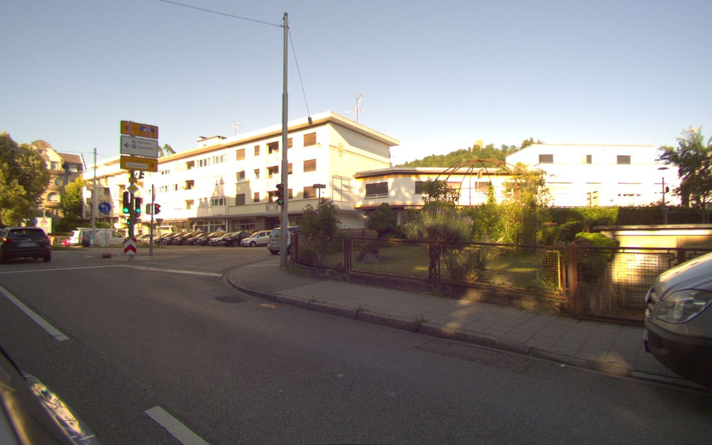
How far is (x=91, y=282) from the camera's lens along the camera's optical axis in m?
11.0

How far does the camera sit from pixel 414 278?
335 inches

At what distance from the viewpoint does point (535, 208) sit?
13.1 metres

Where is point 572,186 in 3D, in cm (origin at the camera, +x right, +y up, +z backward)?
(2342, 354, -3901)

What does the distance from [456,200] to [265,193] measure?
101ft

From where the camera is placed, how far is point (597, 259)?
8.73 metres

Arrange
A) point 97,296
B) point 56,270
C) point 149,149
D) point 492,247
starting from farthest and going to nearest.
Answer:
point 149,149
point 56,270
point 97,296
point 492,247

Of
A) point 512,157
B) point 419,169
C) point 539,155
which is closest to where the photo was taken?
point 419,169

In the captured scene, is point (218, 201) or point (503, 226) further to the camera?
point (218, 201)

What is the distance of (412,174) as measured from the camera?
3807 cm

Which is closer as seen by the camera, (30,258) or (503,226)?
(503,226)

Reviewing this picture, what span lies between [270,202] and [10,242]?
28.4 meters

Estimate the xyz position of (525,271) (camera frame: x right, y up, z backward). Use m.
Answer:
(4.36, -1.22, -9.23)

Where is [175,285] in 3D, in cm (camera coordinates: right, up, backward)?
(-495, -177, -1044)

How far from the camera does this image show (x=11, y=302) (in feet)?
25.1

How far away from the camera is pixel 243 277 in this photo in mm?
11754

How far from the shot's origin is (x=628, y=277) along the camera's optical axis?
386 inches

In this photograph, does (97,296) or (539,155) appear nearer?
(97,296)

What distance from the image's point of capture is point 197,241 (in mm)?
42583

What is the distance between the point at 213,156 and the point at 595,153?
46.1m

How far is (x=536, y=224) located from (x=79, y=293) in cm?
1465

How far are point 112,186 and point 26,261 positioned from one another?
57.3 meters

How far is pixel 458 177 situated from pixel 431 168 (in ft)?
9.98
